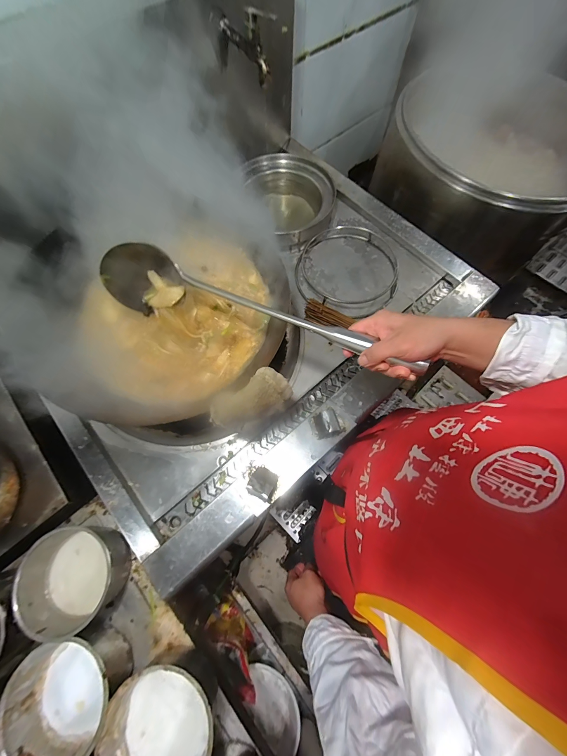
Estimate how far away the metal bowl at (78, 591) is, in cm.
49.4
